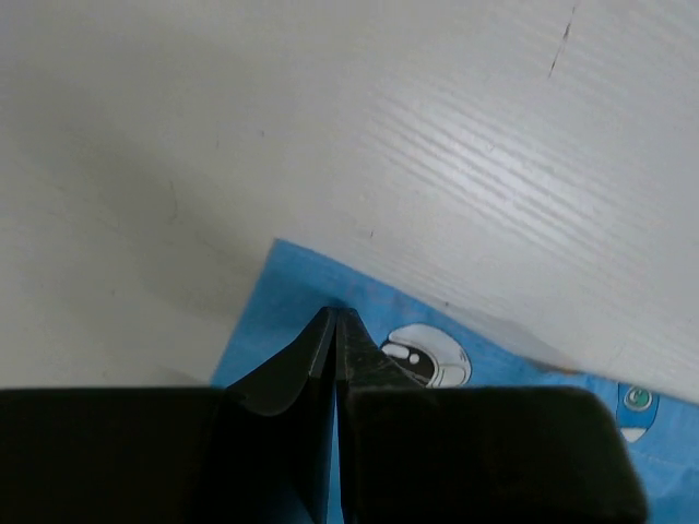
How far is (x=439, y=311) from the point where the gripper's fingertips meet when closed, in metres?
0.04

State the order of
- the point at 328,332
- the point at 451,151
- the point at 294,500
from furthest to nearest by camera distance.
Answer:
the point at 451,151
the point at 328,332
the point at 294,500

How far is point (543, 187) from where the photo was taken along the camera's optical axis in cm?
14.3

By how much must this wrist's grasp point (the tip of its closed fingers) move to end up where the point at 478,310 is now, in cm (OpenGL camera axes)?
(5.1, 0.1, -0.4)

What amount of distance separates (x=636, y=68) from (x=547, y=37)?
0.03 m

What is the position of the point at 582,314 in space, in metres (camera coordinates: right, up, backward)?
(0.086, -0.017, -0.158)

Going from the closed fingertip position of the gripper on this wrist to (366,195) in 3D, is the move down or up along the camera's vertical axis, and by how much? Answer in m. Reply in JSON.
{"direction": "up", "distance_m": 0.039}

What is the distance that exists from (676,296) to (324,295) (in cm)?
13.3

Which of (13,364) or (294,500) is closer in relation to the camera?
(294,500)

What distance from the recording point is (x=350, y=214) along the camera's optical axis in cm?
13.9

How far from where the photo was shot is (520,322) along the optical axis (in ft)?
0.51

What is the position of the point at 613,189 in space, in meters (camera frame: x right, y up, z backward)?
(0.090, 0.027, -0.146)

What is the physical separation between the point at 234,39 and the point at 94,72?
40mm

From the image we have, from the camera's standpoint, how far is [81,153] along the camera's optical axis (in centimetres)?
12.5

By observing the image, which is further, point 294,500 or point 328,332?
point 328,332

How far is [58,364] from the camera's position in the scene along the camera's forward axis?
142 millimetres

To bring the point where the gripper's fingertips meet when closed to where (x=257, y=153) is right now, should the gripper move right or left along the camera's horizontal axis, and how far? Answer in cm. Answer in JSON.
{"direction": "left", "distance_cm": 2.3}

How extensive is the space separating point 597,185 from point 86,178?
16.4 centimetres

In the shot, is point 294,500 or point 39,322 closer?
point 294,500

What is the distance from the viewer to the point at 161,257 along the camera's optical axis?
13.6cm

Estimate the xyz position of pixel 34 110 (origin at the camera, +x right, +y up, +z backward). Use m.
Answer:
(-0.091, 0.045, -0.120)

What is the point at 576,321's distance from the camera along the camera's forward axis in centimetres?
15.9

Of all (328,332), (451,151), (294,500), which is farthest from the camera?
(451,151)

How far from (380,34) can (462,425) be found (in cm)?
12.2

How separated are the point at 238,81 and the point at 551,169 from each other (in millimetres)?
103

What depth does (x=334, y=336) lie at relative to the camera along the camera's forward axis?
11.6 centimetres

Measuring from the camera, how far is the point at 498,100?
5.25 inches
